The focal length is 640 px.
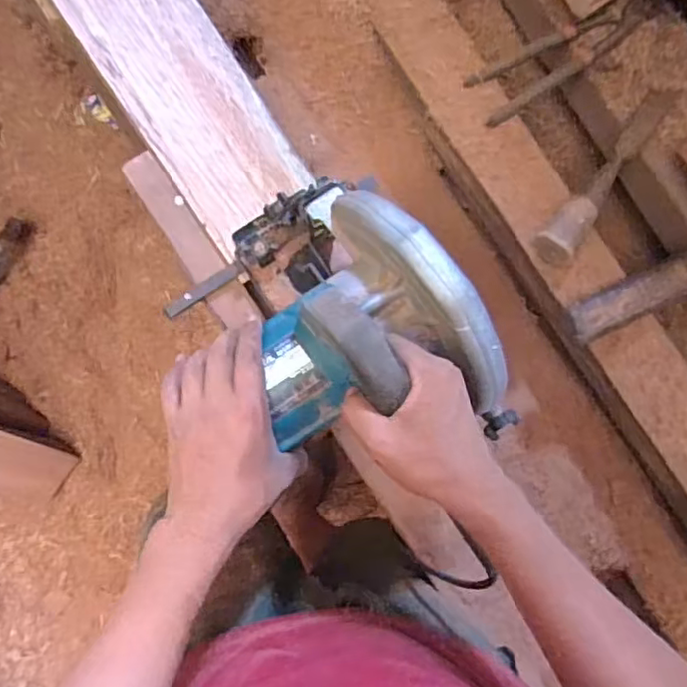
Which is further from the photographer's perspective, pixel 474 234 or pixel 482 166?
pixel 474 234

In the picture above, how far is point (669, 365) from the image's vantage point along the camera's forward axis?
65.1 cm

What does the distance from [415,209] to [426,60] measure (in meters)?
0.172

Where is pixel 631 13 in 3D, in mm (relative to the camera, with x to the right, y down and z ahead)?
(302, -346, 657)

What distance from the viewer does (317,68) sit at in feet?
2.294

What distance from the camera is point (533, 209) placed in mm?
642

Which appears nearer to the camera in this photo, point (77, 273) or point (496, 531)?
point (496, 531)

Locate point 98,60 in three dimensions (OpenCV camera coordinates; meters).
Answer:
(-0.226, -0.261, 0.586)

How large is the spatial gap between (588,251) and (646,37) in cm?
24.0

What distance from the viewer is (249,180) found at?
595mm

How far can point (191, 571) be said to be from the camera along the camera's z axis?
0.409 m

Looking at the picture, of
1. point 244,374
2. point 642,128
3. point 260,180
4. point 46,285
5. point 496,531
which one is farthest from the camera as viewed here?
point 46,285

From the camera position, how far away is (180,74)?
0.594 m

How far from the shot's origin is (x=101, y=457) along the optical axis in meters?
1.324

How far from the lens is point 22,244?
127.6cm

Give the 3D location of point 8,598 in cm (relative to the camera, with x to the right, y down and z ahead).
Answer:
(-67.9, 51.7, 132.6)

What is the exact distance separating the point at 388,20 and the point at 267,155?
0.185 meters

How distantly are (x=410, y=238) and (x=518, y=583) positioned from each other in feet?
0.773

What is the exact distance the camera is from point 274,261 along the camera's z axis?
1.924 ft

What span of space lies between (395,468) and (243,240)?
271 millimetres

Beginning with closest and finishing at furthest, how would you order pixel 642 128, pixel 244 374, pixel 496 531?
pixel 496 531, pixel 244 374, pixel 642 128

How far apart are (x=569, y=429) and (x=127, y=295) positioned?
97.1 cm

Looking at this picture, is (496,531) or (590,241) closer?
(496,531)
